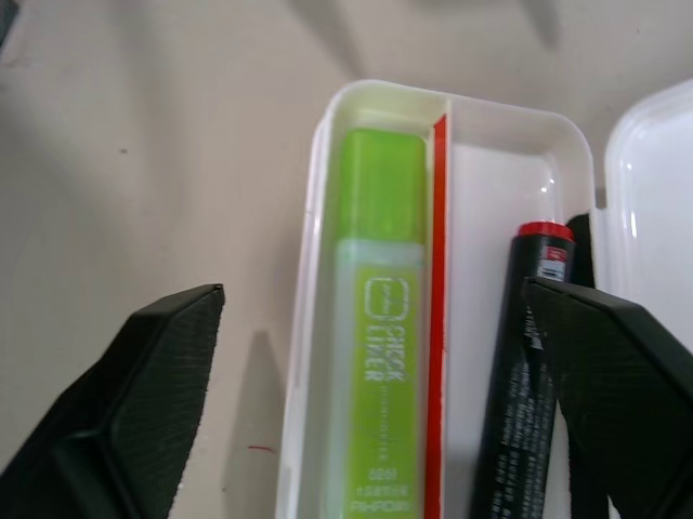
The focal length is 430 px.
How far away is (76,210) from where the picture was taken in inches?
4.92

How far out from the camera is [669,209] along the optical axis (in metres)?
0.136

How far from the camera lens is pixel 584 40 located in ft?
0.571

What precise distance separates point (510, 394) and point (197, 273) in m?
0.100

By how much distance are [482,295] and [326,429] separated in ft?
0.210

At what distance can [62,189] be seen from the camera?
0.125 m

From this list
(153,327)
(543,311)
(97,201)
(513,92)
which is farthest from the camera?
(513,92)

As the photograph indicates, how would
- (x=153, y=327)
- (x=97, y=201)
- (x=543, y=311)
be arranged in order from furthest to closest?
(x=97, y=201), (x=543, y=311), (x=153, y=327)

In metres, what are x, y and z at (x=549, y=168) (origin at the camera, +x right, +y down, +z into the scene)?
(0.076, -0.033, 0.155)

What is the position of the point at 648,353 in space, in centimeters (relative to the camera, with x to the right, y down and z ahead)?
(4.6, 1.4, 6.4)

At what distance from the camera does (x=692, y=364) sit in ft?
0.205

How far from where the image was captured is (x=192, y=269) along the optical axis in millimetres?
128

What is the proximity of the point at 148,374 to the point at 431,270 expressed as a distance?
0.302ft

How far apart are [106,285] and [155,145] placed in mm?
46

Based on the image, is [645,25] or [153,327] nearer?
[153,327]

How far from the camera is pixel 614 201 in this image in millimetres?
141

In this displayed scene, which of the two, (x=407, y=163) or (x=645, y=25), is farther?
(x=645, y=25)

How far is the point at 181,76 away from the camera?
139 millimetres

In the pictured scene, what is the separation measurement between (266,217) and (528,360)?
0.091m

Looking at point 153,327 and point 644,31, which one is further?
point 644,31

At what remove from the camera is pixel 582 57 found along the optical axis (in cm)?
17.2

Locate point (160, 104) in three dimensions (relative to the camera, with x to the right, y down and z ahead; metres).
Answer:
(-0.058, -0.050, 0.136)

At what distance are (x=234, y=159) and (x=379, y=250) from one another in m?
0.056
